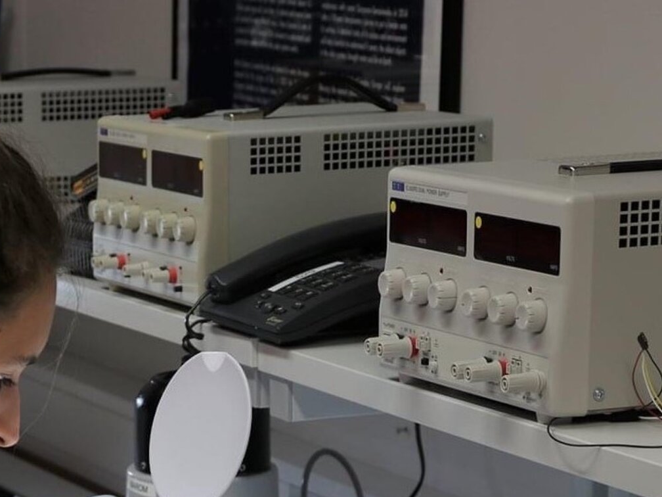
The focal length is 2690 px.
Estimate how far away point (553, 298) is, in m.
1.939
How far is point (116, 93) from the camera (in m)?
3.084
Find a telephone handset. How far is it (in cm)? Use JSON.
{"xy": [304, 283], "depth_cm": 233.1}
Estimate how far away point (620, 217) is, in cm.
192.7
